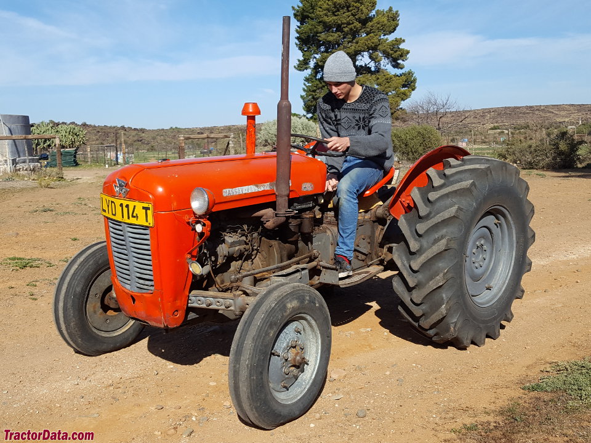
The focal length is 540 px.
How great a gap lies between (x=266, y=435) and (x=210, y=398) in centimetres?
63

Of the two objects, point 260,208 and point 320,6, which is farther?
point 320,6

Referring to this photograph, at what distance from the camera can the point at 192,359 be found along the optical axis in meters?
4.51

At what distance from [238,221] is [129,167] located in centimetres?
86

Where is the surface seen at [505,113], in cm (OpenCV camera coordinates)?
(2981, -1532, 7619)

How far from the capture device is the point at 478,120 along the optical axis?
241 feet

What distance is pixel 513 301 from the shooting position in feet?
16.8

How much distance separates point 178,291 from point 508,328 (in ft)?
10.1

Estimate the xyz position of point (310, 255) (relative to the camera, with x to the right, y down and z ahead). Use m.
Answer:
(0.13, 0.29, 4.52)

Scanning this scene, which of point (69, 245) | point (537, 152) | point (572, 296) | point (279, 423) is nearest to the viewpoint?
point (279, 423)

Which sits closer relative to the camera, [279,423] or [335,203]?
[279,423]

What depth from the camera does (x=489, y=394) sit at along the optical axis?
3.67m

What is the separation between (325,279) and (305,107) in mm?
28309

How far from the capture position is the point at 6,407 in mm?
3744

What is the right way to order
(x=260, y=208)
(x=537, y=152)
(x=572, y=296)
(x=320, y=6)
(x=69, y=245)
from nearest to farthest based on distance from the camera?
(x=260, y=208)
(x=572, y=296)
(x=69, y=245)
(x=537, y=152)
(x=320, y=6)

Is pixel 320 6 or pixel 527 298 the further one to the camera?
pixel 320 6

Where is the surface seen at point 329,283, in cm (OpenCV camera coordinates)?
(28, 53, 452)

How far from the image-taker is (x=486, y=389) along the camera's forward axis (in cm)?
376

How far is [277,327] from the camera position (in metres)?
3.37

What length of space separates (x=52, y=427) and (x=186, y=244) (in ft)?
4.86

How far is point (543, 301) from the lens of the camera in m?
5.58

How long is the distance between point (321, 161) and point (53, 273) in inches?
167

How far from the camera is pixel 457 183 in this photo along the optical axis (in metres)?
4.26
